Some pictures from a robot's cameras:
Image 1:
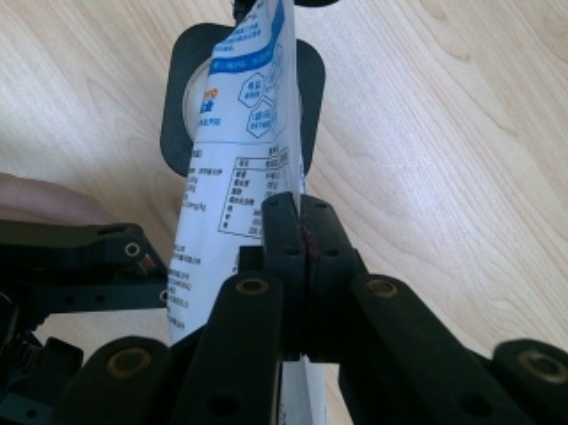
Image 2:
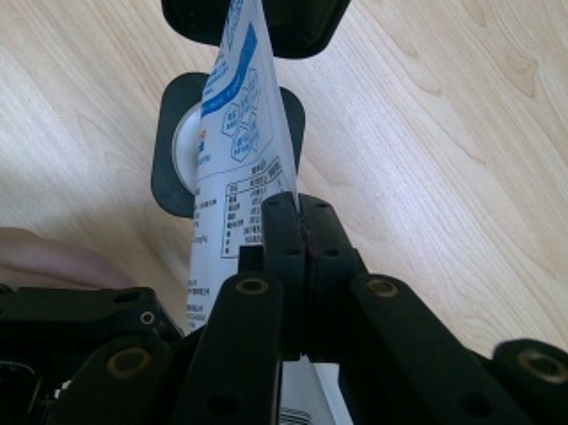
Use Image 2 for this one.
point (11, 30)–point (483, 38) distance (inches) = 13.2
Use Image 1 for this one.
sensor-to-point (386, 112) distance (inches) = 10.8
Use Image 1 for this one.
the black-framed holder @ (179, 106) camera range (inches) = 7.0
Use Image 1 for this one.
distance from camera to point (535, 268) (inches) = 11.8
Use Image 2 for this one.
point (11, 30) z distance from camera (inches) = 9.7
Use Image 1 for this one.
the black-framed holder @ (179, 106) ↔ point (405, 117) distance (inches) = 6.5
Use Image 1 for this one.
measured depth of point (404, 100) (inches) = 10.8
